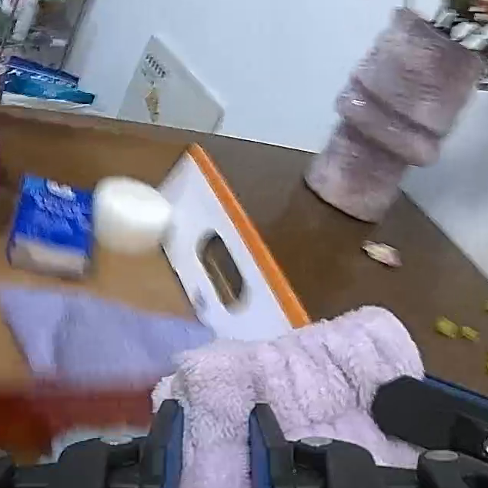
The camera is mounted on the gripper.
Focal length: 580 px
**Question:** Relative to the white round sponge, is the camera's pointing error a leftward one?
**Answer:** No

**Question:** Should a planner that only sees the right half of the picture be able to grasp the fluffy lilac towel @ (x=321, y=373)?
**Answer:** Yes

